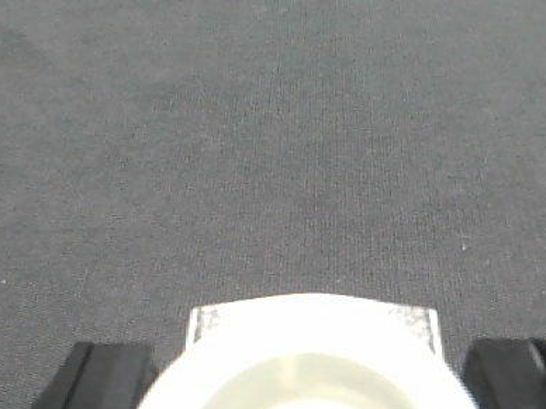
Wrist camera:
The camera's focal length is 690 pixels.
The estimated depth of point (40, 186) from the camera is 44 cm.
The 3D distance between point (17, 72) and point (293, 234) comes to 26 cm.
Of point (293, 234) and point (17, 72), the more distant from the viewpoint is point (17, 72).
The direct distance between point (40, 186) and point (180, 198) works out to 9 cm.
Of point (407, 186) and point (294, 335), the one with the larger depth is point (407, 186).
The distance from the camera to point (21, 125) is 48 cm.
